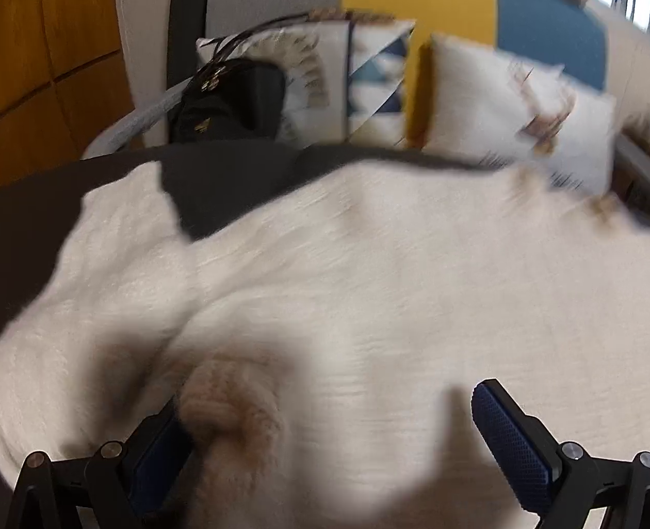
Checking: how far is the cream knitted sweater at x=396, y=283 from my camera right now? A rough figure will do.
approx. 16 centimeters
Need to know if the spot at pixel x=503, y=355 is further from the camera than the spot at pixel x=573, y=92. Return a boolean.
false
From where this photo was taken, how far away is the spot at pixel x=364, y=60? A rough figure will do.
approx. 55 centimeters
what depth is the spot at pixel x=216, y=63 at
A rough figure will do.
approx. 58 centimeters
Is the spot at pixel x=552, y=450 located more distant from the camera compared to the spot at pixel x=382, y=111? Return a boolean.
false
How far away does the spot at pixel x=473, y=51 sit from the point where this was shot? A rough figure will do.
approx. 53 centimeters
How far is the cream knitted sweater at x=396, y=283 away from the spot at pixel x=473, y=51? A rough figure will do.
approx. 67 centimeters
